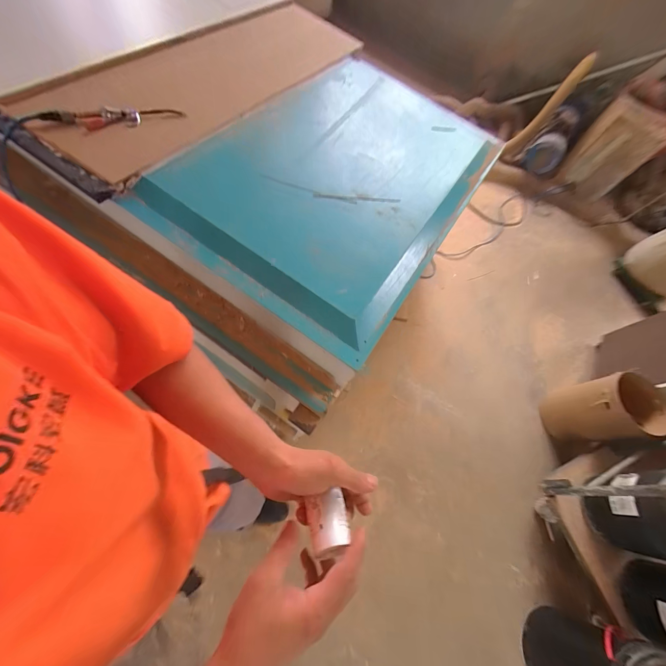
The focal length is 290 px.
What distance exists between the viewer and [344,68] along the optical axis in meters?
1.18

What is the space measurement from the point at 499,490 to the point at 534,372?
701mm

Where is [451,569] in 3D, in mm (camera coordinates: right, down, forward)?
(473, 949, 1166)

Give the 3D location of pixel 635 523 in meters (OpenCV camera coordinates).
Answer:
(1.050, 0.664, 1.011)

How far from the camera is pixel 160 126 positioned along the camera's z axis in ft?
2.87

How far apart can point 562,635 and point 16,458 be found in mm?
1637

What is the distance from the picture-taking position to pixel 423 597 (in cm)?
111.5

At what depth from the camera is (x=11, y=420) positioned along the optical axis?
0.16 meters

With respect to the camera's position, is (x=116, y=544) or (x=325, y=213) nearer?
(x=116, y=544)

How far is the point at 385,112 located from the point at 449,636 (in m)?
1.91

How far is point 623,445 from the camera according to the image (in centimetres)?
124.7

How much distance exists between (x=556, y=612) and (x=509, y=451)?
0.57m

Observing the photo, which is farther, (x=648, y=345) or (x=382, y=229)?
(x=648, y=345)

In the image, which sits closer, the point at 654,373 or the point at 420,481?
the point at 420,481

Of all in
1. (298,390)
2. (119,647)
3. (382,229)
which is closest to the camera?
(119,647)

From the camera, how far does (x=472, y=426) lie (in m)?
1.43

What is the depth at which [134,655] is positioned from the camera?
892mm

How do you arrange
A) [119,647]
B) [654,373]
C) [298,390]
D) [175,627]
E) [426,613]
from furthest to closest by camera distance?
[654,373], [426,613], [175,627], [298,390], [119,647]

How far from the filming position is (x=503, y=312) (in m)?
1.80

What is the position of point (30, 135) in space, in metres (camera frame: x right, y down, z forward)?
(-0.775, -0.505, 0.746)

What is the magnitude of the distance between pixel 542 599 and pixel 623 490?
1.913 feet

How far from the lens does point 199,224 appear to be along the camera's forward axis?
738 millimetres

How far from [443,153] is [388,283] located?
0.63 meters
